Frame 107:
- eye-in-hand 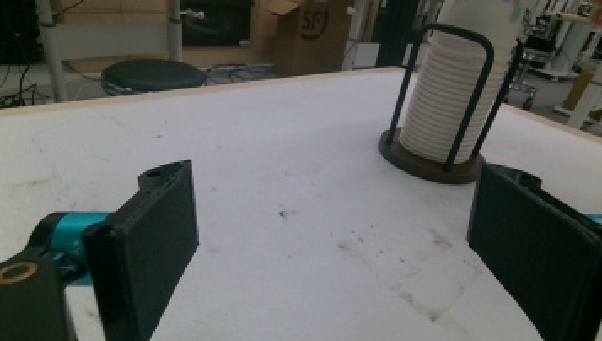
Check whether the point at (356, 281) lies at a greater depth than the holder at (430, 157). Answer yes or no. No
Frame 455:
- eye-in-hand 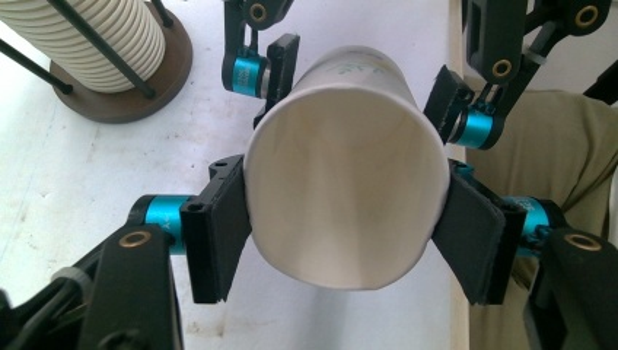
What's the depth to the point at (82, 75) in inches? 8.4 inches
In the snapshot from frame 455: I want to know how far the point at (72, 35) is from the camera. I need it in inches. 7.1 inches
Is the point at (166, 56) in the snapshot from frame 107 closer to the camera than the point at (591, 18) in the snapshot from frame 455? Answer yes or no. No
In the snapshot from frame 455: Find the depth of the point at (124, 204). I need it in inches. 8.7 inches
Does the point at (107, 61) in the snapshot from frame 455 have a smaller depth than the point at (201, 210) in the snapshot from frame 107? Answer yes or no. Yes
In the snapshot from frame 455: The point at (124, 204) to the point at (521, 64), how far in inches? 9.4 inches
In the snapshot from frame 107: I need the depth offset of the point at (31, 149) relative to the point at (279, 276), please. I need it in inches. 3.2 inches
